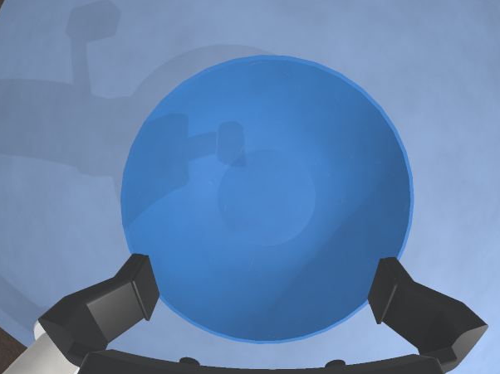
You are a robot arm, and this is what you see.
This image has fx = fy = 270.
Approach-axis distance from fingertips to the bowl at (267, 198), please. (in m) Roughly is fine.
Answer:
about 0.12 meters
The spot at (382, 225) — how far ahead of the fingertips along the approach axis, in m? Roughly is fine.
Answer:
about 0.08 meters
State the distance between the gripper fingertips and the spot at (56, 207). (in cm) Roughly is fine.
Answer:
about 24 centimeters
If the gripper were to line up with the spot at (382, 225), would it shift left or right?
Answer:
right
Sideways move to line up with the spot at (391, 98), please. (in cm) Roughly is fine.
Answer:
12 centimeters to the right
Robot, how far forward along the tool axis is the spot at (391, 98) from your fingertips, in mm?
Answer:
about 153 millimeters
